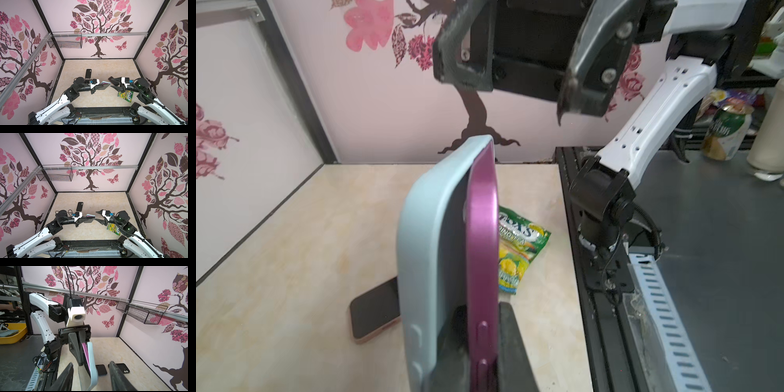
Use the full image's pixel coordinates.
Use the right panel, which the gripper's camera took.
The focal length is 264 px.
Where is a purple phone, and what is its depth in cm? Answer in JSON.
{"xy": [483, 233], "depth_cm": 6.0}
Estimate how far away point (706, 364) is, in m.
0.325
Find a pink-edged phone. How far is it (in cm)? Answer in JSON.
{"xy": [375, 310], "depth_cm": 41.6}
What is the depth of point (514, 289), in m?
0.404
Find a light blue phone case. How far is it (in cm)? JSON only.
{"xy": [428, 233], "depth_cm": 6.2}
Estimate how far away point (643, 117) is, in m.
0.395
